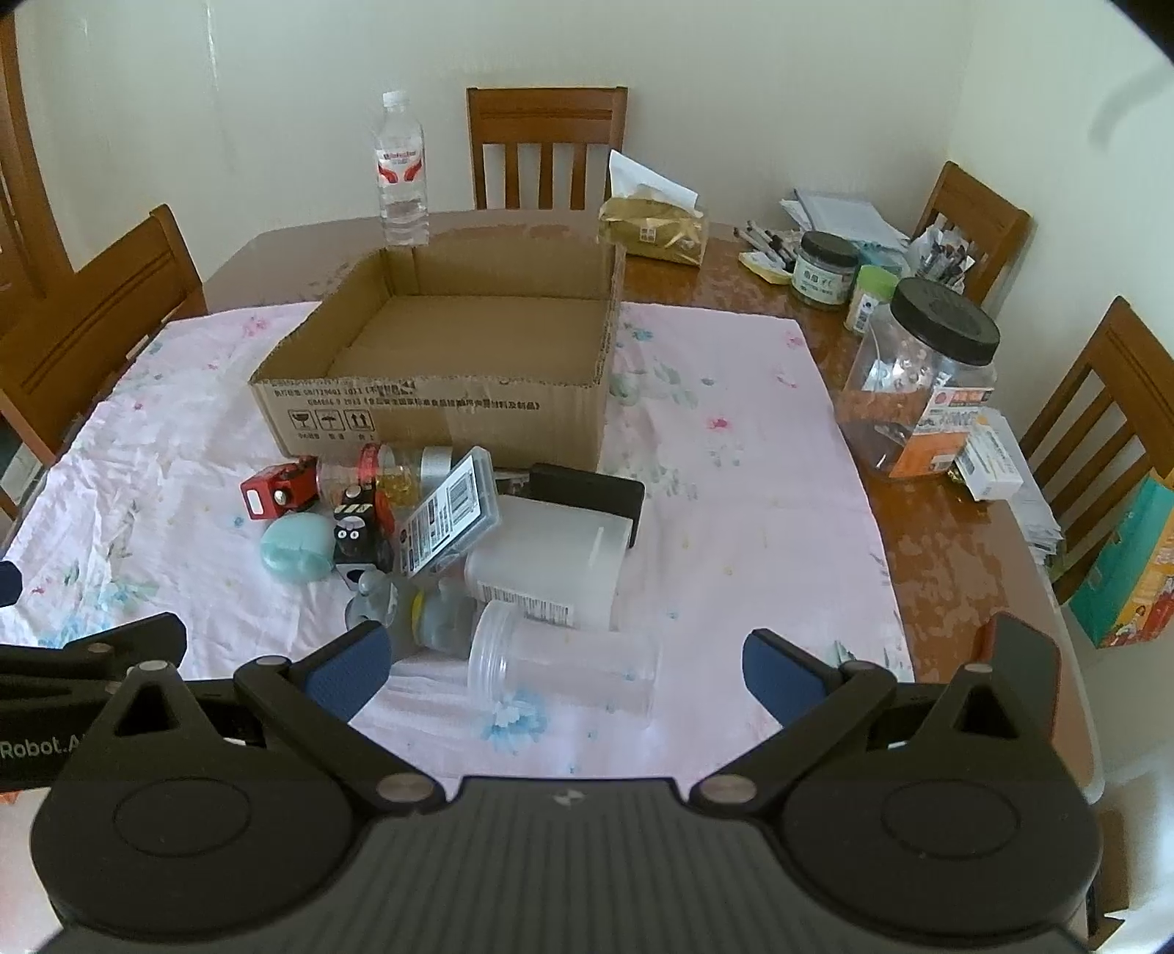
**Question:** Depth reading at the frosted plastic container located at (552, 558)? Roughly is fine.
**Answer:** 0.29 metres

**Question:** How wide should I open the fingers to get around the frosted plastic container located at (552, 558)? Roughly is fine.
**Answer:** 0.08 metres

